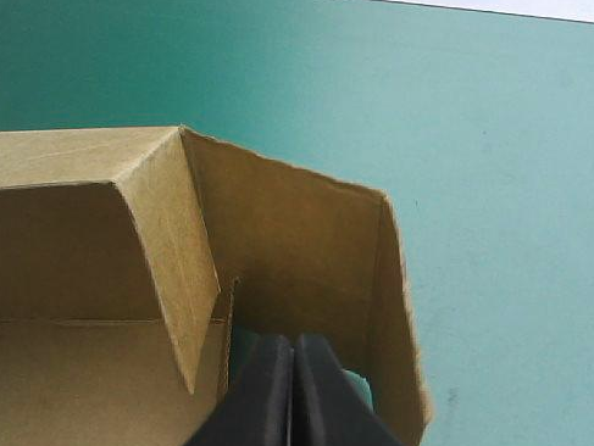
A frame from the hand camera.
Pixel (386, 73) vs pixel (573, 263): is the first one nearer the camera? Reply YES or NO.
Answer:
NO
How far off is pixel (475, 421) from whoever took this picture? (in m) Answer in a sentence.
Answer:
Pixel (475, 421) sits 0.384 m from the camera.
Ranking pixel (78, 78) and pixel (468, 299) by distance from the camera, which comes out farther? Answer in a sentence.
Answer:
Between pixel (468, 299) and pixel (78, 78), the one that lies farther from the camera is pixel (78, 78).
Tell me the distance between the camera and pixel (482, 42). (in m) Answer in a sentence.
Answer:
The image puts pixel (482, 42) at a depth of 0.540 m.
